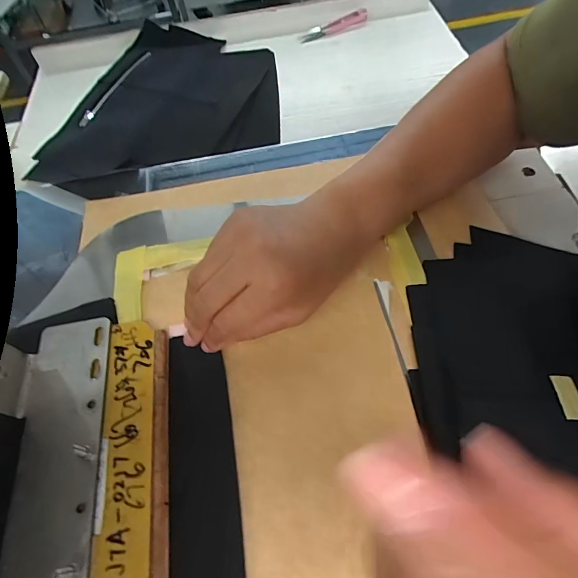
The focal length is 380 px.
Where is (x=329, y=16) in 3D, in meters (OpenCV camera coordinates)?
(0.057, -0.379, 0.535)

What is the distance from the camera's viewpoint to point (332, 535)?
0.22 m

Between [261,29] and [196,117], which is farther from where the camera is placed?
[261,29]

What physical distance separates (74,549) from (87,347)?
4.83 inches

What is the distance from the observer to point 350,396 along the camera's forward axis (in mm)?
253

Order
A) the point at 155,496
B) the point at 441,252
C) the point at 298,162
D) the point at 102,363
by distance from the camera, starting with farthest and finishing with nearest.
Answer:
the point at 298,162, the point at 441,252, the point at 102,363, the point at 155,496

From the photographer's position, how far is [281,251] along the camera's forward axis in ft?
0.77

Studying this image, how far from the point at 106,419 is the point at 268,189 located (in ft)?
0.76

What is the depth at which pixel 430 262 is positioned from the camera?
29.9cm

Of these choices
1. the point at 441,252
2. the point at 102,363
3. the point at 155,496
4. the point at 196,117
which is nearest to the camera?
the point at 155,496

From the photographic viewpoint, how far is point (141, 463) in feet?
0.78

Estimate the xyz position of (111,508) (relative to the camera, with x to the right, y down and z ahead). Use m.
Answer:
(-0.104, 0.129, 0.226)

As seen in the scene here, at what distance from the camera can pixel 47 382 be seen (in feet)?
0.87

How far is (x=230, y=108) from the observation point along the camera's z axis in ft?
1.49

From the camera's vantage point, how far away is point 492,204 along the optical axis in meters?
0.35

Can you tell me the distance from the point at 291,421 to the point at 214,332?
76 millimetres

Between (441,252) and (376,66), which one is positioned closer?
(441,252)

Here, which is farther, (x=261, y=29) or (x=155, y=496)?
(x=261, y=29)

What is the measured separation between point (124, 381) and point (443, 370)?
8.56 inches

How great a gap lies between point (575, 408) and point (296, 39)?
521 mm

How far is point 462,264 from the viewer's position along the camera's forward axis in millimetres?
299

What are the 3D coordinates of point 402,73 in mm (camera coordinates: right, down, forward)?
(136, -259, 461)

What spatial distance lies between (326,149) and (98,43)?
1.265 feet
